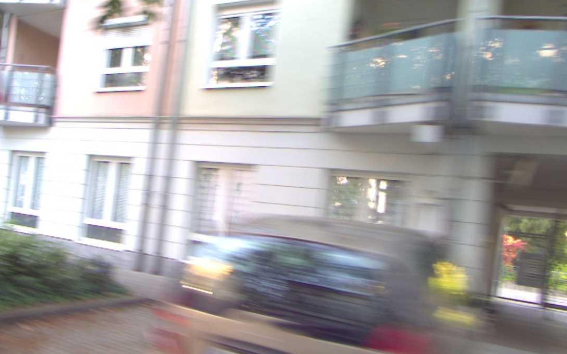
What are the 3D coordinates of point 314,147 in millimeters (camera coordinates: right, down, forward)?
(522, -485, 9290)

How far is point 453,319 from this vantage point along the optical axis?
3405mm

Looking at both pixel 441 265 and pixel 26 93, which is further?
pixel 26 93

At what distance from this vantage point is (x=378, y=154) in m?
8.84

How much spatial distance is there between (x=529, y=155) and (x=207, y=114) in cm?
560

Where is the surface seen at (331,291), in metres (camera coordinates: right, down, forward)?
(0.27, 0.62, 2.91)

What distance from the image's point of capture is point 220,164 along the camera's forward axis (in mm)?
10233

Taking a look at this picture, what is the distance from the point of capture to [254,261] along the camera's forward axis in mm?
3166

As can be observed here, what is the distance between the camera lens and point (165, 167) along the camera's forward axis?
10638 millimetres

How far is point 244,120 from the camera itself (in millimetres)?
9881

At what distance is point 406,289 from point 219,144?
7.70 m

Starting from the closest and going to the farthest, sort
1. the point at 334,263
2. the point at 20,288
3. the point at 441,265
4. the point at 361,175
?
the point at 334,263 < the point at 441,265 < the point at 20,288 < the point at 361,175

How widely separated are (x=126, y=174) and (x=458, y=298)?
29.4 feet

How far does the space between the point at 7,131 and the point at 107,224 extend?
424 cm

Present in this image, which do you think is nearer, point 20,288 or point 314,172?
point 20,288

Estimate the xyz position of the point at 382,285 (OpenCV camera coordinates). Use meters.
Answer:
(0.50, 0.53, 2.68)

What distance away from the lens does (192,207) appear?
10.4m

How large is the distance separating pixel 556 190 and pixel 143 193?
906cm

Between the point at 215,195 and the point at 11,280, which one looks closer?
the point at 11,280

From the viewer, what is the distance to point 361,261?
2749 mm

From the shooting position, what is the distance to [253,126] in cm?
985

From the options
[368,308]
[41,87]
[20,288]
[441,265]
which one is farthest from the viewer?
[41,87]

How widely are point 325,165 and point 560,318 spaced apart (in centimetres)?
966
